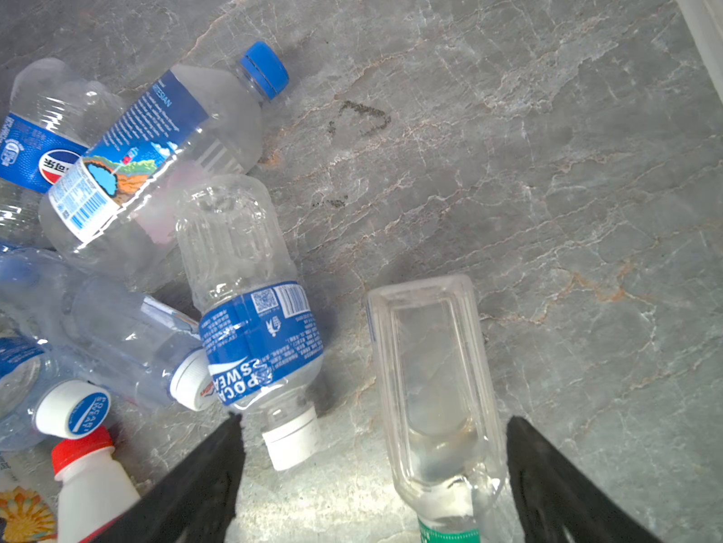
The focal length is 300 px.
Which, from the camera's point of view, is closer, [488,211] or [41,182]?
[488,211]

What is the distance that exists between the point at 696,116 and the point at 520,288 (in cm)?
15.5

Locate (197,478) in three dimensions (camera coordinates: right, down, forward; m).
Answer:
(-0.038, 0.045, 0.074)

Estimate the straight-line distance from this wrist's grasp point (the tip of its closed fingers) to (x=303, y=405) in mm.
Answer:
100

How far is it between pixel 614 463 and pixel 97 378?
31.6cm

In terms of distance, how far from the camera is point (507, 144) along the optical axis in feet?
0.68

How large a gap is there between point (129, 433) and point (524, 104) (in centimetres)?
37.3

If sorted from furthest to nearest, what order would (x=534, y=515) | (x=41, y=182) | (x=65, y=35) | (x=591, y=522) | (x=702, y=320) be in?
1. (x=65, y=35)
2. (x=41, y=182)
3. (x=702, y=320)
4. (x=534, y=515)
5. (x=591, y=522)

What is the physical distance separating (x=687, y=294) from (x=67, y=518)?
40.9 centimetres

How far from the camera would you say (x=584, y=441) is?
0.592 feet

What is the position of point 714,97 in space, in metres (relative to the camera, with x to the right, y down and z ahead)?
(0.231, -0.107, 0.185)

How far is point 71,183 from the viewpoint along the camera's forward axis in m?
0.19

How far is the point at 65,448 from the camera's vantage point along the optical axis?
0.22 meters

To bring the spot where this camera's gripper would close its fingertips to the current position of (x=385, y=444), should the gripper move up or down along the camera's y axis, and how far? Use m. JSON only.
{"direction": "down", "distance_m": 0.059}

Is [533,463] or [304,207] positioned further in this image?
[304,207]

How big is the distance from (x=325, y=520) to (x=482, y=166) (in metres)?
0.25

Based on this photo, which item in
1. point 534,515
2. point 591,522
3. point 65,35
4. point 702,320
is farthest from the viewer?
point 65,35

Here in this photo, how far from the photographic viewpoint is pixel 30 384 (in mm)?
212

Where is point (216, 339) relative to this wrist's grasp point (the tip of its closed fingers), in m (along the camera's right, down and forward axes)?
(-0.080, -0.014, 0.071)

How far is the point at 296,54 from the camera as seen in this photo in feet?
0.82

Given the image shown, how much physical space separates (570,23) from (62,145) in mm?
379

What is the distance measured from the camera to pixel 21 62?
313mm

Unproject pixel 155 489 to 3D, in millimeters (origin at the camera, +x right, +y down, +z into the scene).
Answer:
(-43, 43, 68)

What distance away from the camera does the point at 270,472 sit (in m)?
0.22

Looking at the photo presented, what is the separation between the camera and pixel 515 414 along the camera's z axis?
190mm

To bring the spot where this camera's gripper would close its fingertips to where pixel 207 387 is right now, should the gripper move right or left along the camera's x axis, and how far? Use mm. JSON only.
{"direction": "left", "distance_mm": 99}

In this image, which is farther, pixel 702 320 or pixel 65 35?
pixel 65 35
